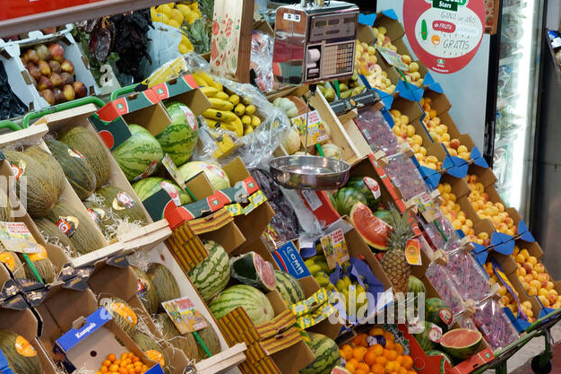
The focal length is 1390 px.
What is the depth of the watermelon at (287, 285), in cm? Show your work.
Edge pixels: (276, 269), (298, 302)
Actual size ≈ 17.6 cm
Size in the image = √((298 − 276)² + (302 − 269)²) = 40 px
Distance = focal length × actual size ÷ size in the image = 1390 × 17.6 ÷ 40 = 611.6 cm
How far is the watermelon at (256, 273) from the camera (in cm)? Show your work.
Edge pixels: (231, 271), (274, 271)
Actual size ≈ 19.0 cm
Size in the image = 274 − 231 = 43 px
Distance = focal length × actual size ÷ size in the image = 1390 × 19.0 ÷ 43 = 614.2 cm
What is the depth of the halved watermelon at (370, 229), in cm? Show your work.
Edge pixels: (350, 210), (388, 243)
Actual size ≈ 25.0 cm
Size in the image = √((388 − 350)² + (243 − 210)²) = 50 px
Distance = focal length × actual size ÷ size in the image = 1390 × 25.0 ÷ 50 = 695.0 cm
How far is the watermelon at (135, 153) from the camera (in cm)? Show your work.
Edge pixels: (128, 125), (162, 159)
Actual size ≈ 20.9 cm
Size in the image = √((162 − 128)² + (159 − 125)²) = 48 px
Distance = focal length × actual size ÷ size in the image = 1390 × 20.9 ÷ 48 = 605.2 cm
